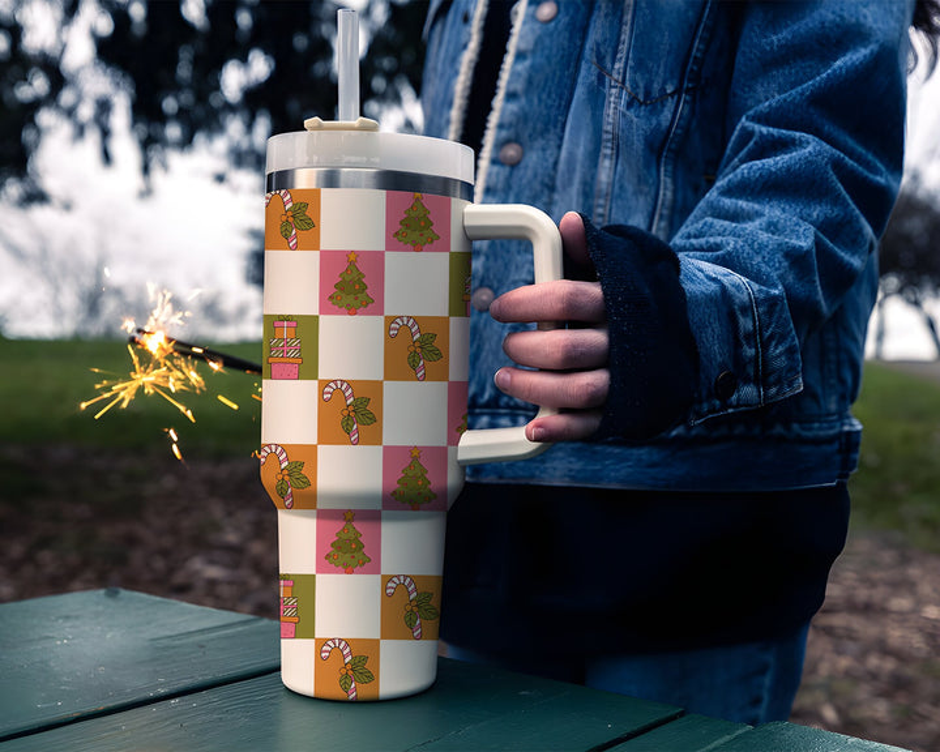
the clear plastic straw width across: 1.0 cm.
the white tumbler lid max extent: 9.9 cm.
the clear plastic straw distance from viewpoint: 74.2 cm.
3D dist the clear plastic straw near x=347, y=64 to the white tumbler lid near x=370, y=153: 4.8 cm.
